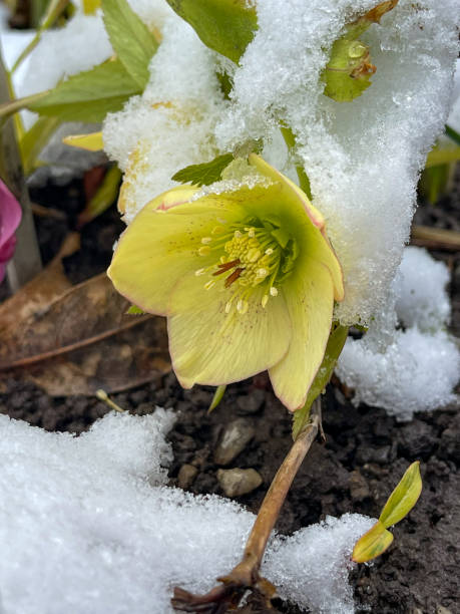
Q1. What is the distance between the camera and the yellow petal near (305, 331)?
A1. About 26.4 cm.

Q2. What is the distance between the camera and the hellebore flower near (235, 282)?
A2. About 28.0 cm.

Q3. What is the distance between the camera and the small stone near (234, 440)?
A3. About 30.3 cm.

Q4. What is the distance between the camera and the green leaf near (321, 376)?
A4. About 26.5 cm.

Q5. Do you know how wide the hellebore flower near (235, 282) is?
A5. About 6.5 cm.

